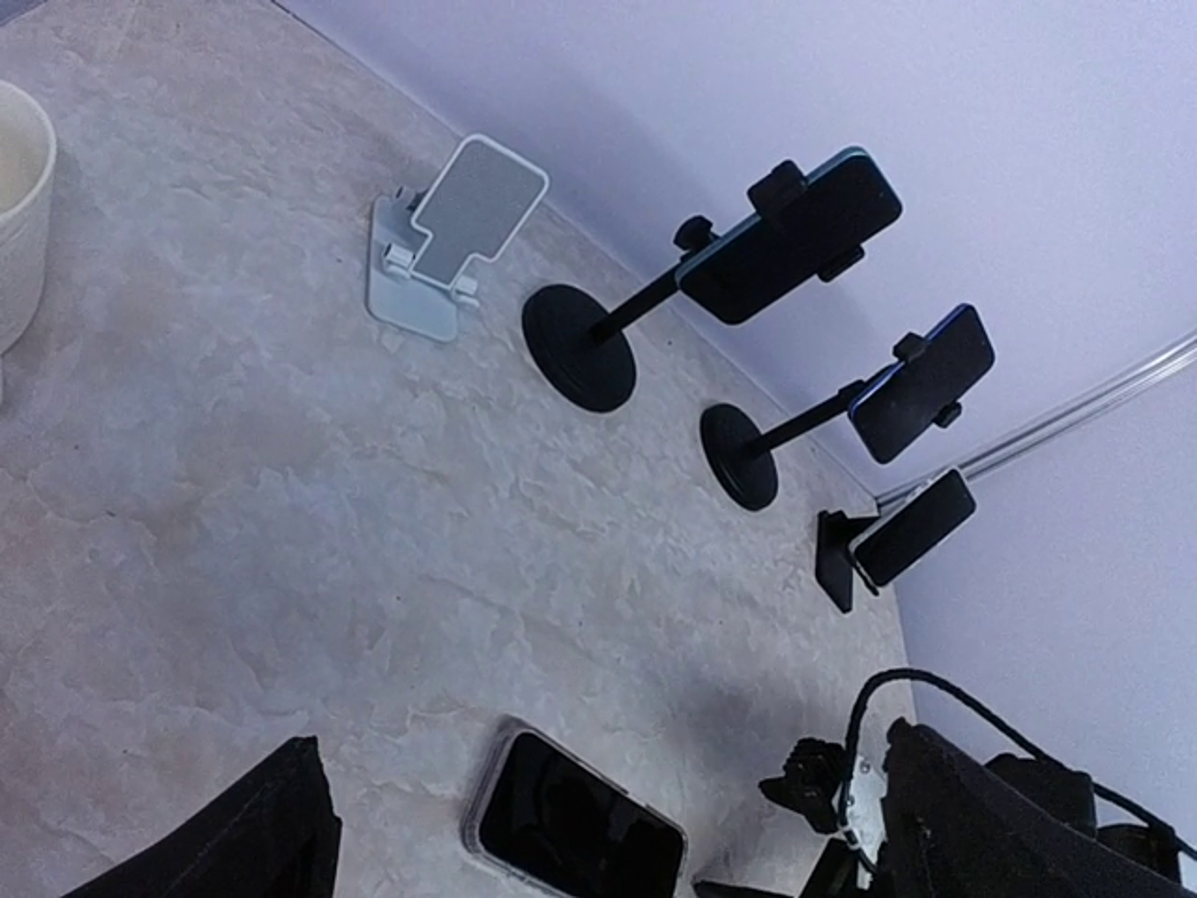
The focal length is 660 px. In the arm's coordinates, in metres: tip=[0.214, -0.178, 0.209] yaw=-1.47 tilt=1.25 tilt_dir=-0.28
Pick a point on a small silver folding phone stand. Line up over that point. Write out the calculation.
Small silver folding phone stand: pixel (425, 234)
Going straight down, the gripper lands at: (229, 794)
Offset right in the picture: about 0.018 m
Offset up in the picture: about 0.313 m
Picture right, in the arm's axes = (cos(yaw), sin(yaw)) = (cos(-1.47), sin(-1.47)) = (0.101, -0.995)
Picture up, in the arm's axes = (-sin(yaw), cos(yaw)) = (0.995, 0.101)
Move = offset right * picture right + offset up * picture up = 0.018 * (0.101, -0.995) + 0.313 * (0.995, 0.101) = (0.313, 0.014) m
Target = tip + move = (0.214, -0.178) + (0.313, 0.014) = (0.527, -0.164) m
Distance to move = sqrt(0.313^2 + 0.014^2) = 0.313 m
Lined up to begin with (within 0.02 m)? 0.313 >= 0.02, so no
